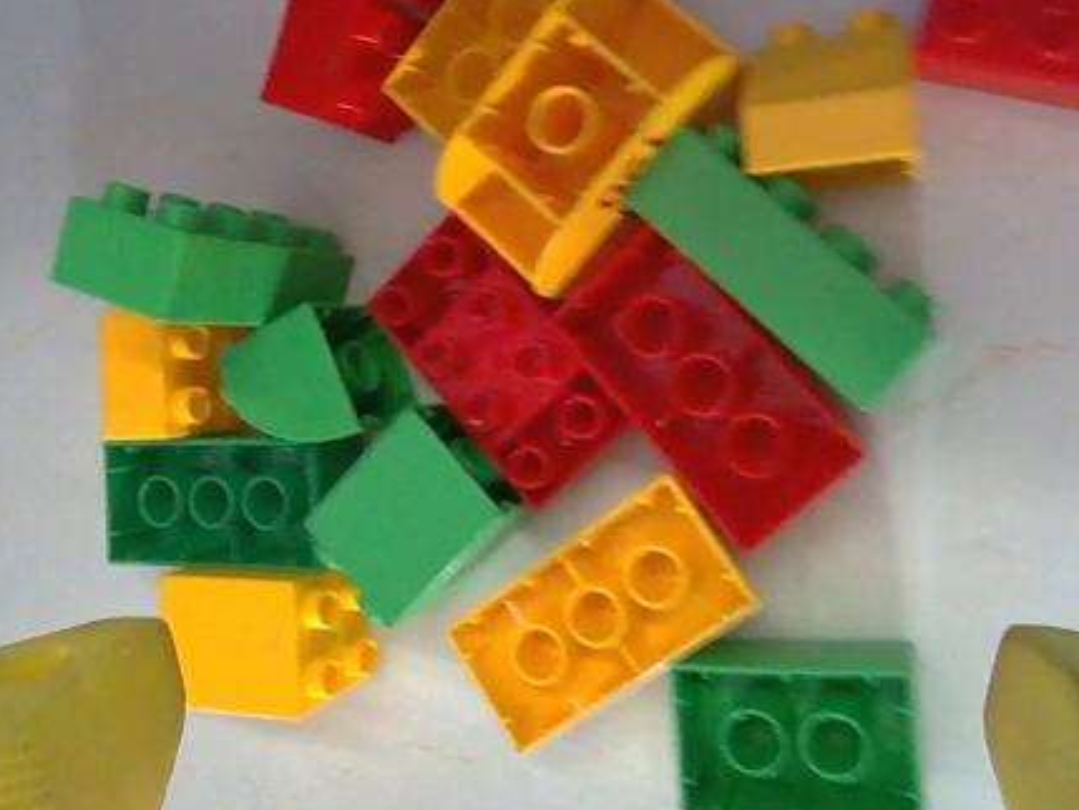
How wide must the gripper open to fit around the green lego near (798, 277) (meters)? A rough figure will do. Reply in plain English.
The green lego near (798, 277) measures 0.02 m across.
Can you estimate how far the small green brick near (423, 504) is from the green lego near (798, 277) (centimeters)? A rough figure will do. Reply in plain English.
The small green brick near (423, 504) lies at a distance from the green lego near (798, 277) of about 9 cm.
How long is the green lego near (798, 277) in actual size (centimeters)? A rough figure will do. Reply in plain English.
The length of the green lego near (798, 277) is about 6 cm.
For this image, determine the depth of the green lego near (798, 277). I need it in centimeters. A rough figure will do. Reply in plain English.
The estimated depth of the green lego near (798, 277) from the camera is 19 cm.
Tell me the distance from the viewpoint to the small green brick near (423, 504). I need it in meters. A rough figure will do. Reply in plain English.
In this image, the depth of the small green brick near (423, 504) is roughly 0.21 m.
